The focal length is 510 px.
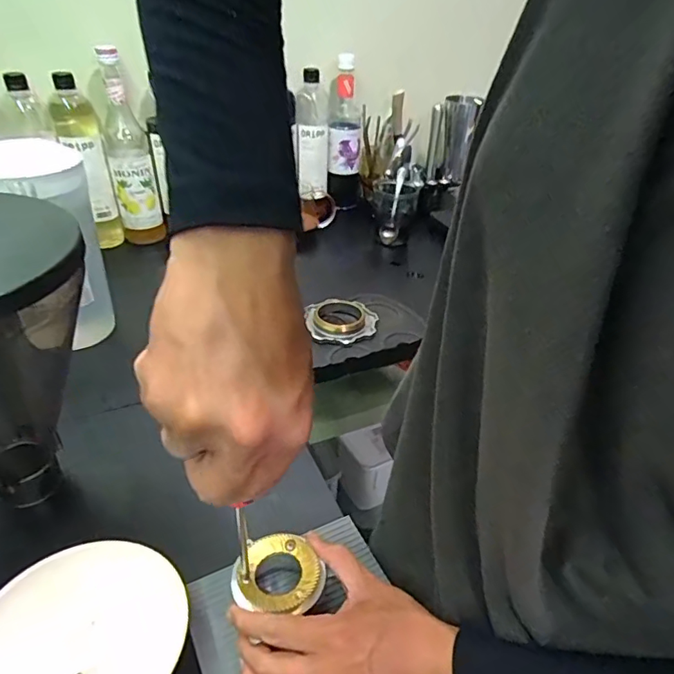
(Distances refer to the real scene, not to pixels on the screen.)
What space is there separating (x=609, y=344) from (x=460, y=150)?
1078 mm

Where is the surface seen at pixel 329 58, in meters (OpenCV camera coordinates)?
(-0.013, -0.516, 0.978)

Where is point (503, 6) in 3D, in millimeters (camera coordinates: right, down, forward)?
(340, -672, 1062)

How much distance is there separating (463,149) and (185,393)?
3.656ft

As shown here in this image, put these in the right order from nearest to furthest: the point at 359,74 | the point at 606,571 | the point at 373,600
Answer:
the point at 606,571, the point at 373,600, the point at 359,74

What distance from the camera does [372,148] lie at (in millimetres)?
1123

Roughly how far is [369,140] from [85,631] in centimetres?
99.5

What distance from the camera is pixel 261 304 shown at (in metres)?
0.231

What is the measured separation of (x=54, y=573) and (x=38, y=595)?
0.056ft

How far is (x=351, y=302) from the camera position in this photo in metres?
0.824

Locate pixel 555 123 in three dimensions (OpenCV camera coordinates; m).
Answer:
(0.082, -0.079, 0.192)

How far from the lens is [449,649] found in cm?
34.9

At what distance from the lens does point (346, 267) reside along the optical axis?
0.976 meters

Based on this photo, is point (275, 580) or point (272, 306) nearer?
point (272, 306)

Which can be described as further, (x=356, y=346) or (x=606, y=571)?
(x=356, y=346)

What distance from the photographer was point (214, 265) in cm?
22.4

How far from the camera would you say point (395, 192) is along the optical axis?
3.363ft

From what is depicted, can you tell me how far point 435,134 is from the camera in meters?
1.149

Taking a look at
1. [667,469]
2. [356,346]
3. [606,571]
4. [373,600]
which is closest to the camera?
[667,469]

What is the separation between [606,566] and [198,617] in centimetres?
31.6

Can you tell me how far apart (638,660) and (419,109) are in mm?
1058

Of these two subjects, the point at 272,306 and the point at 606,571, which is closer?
the point at 272,306

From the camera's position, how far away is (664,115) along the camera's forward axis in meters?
0.155
